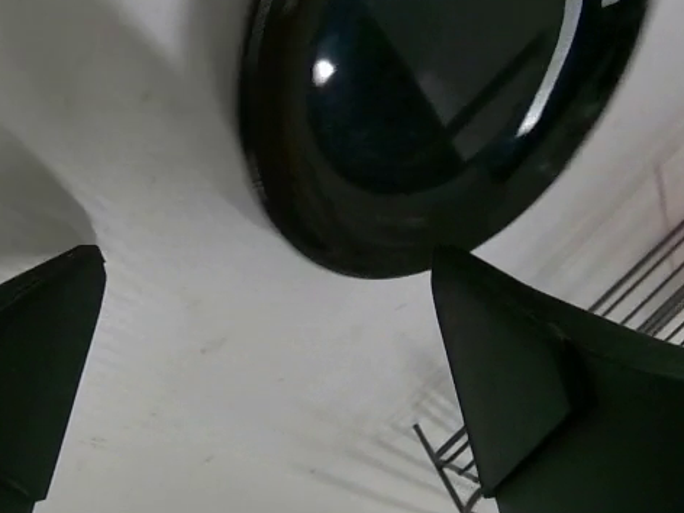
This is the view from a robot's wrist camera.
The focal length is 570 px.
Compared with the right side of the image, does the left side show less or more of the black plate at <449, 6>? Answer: Less.
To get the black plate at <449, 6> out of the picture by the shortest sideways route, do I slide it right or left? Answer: Right.
